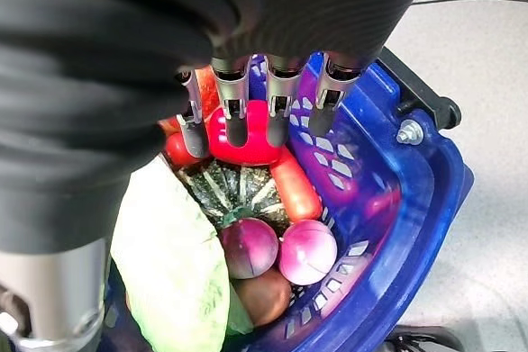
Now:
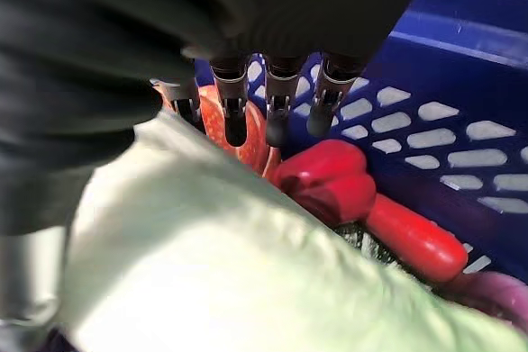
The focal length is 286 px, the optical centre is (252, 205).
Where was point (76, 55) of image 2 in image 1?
on the gripper
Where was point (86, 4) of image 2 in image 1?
on the gripper
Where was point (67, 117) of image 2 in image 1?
on the gripper
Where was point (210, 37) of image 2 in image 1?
on the gripper
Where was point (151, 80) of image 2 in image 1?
on the gripper
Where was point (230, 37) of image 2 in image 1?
on the gripper
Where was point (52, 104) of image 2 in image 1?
on the gripper
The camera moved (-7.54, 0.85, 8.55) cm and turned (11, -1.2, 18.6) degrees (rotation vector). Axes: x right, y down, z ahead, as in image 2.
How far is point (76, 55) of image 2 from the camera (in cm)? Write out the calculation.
Same point in image 1: it moves with the camera, so can't triangulate
Depth by eye ≈ 4.3 cm
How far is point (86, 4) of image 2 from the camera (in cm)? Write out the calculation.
Same point in image 1: it moves with the camera, so can't triangulate
Depth by eye ≈ 4.0 cm
